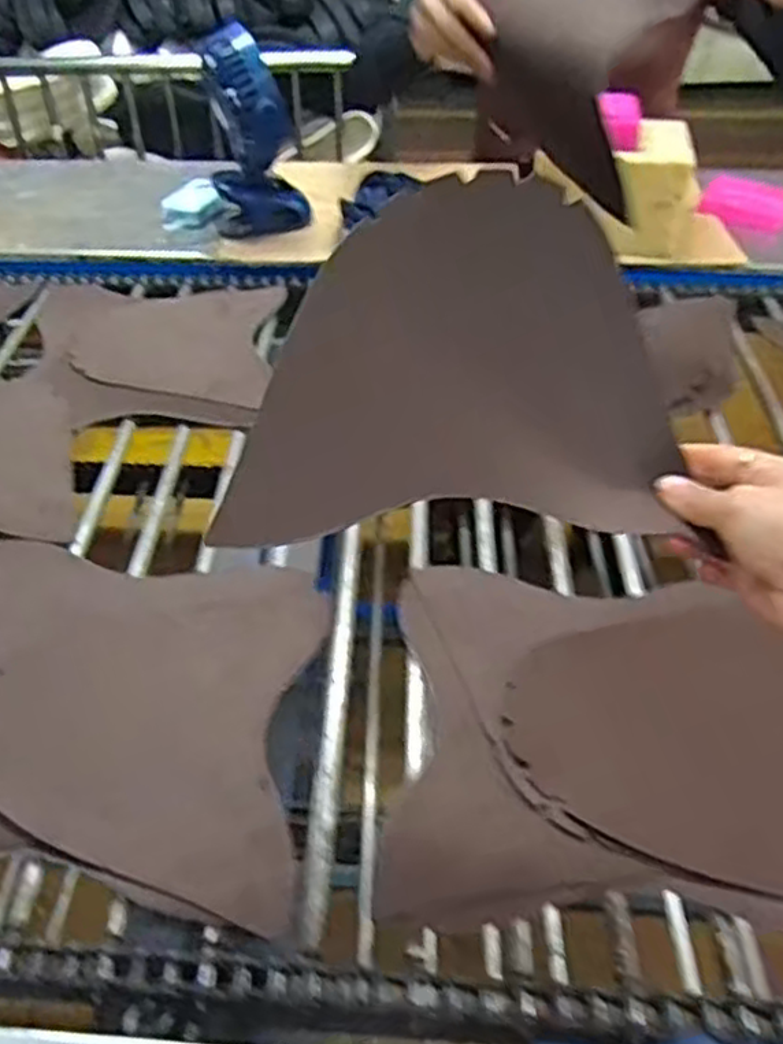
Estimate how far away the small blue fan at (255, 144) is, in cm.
104.2
